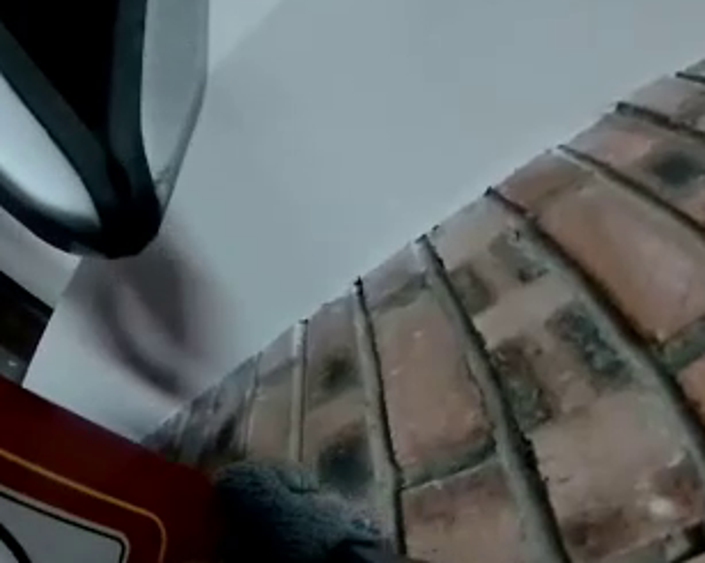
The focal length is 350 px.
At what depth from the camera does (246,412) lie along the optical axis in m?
0.27

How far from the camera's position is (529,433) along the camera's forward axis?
0.12 meters

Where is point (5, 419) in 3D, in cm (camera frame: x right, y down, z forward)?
(-8.8, 3.0, 5.8)

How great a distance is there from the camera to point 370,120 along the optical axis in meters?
0.26

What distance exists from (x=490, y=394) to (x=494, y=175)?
0.17 m

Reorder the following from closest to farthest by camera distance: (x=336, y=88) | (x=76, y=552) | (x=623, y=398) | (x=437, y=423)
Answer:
(x=76, y=552) → (x=623, y=398) → (x=437, y=423) → (x=336, y=88)

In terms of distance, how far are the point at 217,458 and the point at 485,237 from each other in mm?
263

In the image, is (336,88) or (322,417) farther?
(336,88)

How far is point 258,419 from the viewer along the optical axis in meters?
0.25

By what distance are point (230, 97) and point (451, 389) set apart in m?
0.25

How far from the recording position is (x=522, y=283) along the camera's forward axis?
0.581ft

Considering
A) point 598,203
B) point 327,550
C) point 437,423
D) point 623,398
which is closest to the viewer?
point 327,550

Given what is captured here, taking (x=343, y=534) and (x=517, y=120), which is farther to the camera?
(x=517, y=120)

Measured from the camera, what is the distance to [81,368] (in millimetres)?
356

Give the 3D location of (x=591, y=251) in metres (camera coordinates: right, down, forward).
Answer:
(0.118, -0.020, 0.162)

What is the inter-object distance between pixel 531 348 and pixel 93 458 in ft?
0.56

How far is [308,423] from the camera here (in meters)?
0.21

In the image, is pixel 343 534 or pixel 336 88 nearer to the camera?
pixel 343 534

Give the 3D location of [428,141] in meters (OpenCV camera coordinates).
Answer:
(0.055, -0.103, 0.257)

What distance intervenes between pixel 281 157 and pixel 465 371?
20.3 cm

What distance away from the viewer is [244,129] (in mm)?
255

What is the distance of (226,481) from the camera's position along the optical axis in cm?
9.2

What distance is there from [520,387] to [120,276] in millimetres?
346
